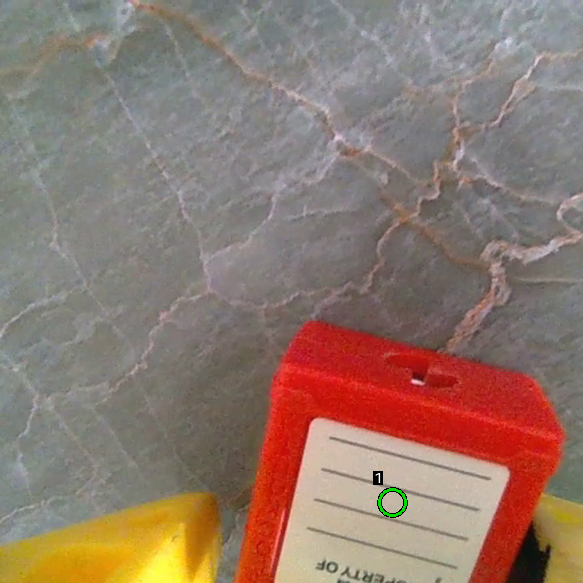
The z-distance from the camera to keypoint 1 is seven centimetres.
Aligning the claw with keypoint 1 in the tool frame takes one centimetre to the right and two centimetres up.
